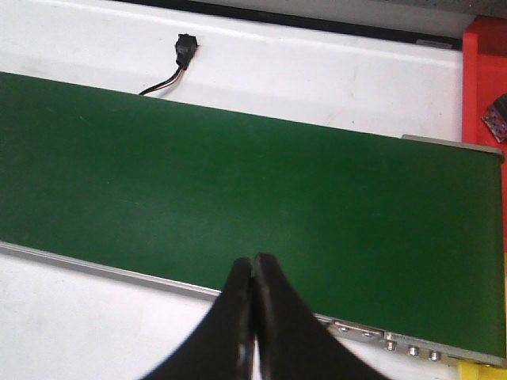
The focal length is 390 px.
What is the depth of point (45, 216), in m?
0.30
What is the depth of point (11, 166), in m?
0.32
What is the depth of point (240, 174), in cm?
30.8
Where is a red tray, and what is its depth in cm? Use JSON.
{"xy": [485, 39], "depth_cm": 41.5}
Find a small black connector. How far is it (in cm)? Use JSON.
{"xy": [185, 45], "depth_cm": 44.0}
